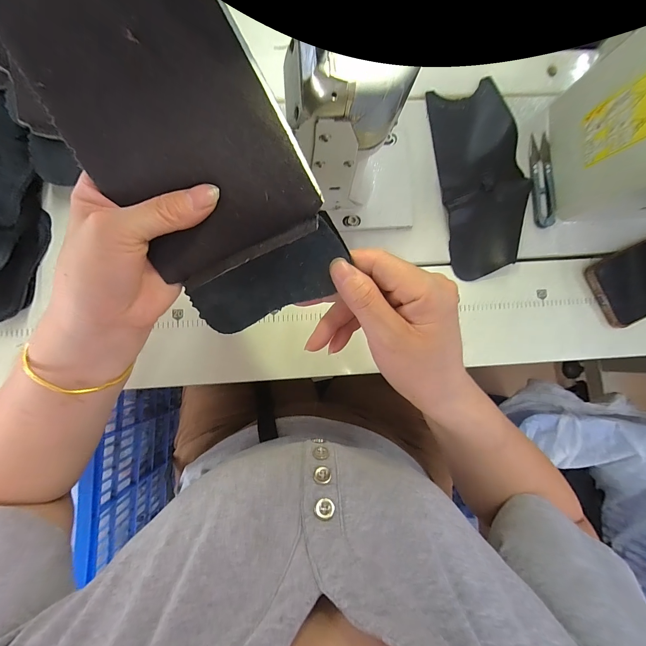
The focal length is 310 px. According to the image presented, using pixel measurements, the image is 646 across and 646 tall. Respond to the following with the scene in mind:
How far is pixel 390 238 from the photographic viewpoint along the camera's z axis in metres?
0.336

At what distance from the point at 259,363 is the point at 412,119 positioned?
12.23 inches

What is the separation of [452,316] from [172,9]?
0.673ft

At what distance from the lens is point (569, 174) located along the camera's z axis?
1.034 ft

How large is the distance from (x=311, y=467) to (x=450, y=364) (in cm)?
11.9

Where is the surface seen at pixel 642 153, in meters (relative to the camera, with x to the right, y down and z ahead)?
(0.263, -0.139, 0.252)

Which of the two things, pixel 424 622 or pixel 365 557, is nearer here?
pixel 424 622

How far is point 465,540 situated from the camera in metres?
0.186

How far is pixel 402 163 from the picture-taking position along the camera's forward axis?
1.065 ft

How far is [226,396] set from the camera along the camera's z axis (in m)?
0.442

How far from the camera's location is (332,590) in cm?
15.5

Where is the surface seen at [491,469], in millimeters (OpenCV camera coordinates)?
(134, 117, 244)

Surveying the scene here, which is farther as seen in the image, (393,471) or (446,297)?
(393,471)

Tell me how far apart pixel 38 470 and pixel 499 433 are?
13.57 inches

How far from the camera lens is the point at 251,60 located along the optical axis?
148 mm

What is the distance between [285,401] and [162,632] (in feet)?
1.049

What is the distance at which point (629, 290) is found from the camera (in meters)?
0.398

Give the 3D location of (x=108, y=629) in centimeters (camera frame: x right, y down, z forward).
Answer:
(-10.1, 14.4, 14.4)

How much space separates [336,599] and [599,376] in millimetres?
1219

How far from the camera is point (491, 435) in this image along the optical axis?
0.221 metres

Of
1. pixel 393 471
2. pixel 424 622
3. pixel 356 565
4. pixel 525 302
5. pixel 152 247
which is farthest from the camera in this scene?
pixel 525 302

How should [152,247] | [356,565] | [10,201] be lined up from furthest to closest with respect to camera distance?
[10,201] → [152,247] → [356,565]

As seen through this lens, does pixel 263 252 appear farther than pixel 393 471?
No
